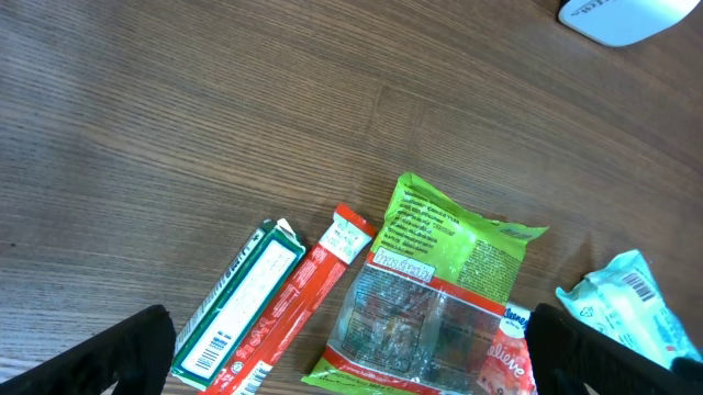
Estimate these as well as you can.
In the left-right direction, how far is the barcode @ <633, 280> from the fingers? Spell it out.
Right by two hundred forty-nine millimetres

Which way should the end effector shift to line up with the packet @ <423, 307>, left or right?
Right

How far does the hand need to go straight ahead to be even with the packet @ <423, 307>? Spell it out.
One hundred twenty-eight millimetres

